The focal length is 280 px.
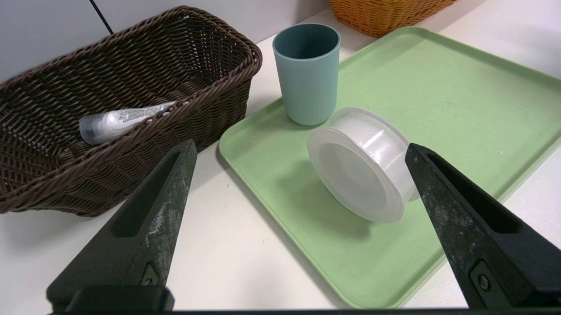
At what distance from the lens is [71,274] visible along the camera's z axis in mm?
64

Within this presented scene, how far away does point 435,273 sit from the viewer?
24.1 cm

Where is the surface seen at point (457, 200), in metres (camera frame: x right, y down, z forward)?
(0.056, 0.013, 0.088)

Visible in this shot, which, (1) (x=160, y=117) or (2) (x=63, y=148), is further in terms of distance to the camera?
(2) (x=63, y=148)

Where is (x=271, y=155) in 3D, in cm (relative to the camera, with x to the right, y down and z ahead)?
(-1.0, -0.4, 34.1)

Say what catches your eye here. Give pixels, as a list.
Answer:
- case (359, 163)

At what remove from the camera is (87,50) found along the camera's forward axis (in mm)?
348

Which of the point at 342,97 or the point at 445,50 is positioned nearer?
the point at 342,97

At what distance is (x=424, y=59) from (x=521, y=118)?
0.15 meters

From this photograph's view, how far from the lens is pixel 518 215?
0.26 meters

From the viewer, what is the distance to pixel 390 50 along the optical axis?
0.44m

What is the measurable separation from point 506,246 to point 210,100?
25.9 cm

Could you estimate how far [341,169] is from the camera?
26.8cm

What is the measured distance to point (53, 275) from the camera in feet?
0.94

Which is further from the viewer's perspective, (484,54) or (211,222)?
(484,54)

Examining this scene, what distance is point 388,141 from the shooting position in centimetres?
21.1

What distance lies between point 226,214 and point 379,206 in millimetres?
157

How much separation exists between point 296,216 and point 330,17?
0.42m
